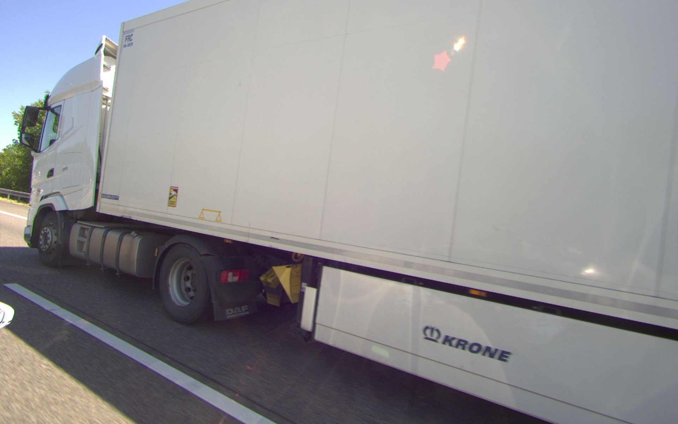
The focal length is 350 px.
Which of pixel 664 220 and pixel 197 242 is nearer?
pixel 664 220

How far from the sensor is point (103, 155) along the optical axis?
5495 millimetres

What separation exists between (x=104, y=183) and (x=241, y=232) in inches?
125

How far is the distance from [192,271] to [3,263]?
4539mm

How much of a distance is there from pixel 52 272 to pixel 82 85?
125 inches

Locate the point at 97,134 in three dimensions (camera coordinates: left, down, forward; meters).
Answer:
(3.91, -1.35, 5.61)

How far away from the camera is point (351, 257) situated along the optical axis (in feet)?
10.0

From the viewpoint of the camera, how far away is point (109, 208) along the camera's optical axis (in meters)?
5.32

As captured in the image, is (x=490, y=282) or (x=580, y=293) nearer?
(x=580, y=293)

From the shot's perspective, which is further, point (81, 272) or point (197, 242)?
point (81, 272)

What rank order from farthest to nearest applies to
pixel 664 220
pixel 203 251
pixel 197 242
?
pixel 197 242, pixel 203 251, pixel 664 220

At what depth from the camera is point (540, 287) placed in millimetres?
2244

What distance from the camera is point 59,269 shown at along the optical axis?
6345 mm

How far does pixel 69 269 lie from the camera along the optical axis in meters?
5.86

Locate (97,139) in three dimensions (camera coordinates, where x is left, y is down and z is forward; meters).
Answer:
(3.90, -1.27, 5.59)

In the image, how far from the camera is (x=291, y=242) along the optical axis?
340 centimetres

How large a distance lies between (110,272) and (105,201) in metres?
1.17

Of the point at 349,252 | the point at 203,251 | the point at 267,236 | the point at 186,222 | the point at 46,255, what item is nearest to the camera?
the point at 349,252

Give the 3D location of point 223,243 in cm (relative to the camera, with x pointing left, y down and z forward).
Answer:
(148, 27, 442)

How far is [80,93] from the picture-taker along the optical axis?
6105 millimetres

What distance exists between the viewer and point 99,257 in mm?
5463

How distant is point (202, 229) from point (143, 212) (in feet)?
4.03

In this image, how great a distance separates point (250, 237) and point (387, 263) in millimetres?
1580
